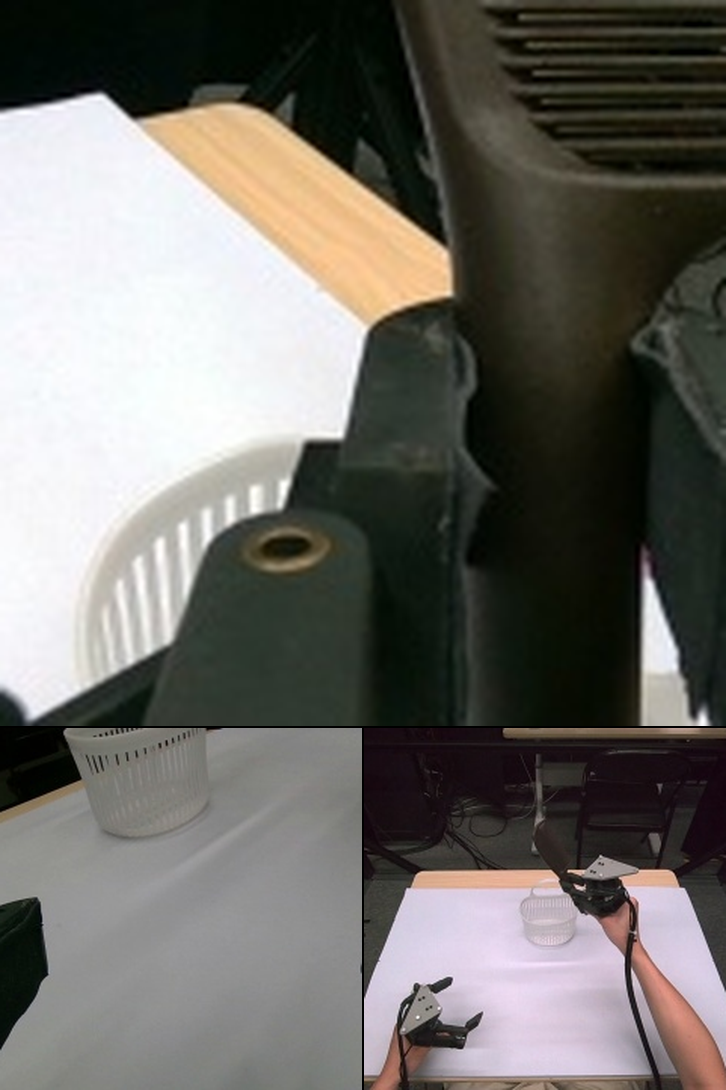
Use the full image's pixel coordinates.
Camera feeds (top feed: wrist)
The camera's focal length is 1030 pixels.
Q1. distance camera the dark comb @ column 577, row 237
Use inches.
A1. approx. 3.1 inches

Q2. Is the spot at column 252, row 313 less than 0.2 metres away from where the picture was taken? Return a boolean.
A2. false

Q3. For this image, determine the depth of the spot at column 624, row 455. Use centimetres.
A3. approx. 8.5 centimetres

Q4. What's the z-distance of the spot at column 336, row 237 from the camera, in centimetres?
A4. approx. 52.6 centimetres

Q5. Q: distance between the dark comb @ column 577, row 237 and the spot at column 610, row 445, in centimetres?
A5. approx. 1.8 centimetres

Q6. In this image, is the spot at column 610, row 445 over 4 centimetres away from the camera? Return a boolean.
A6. true

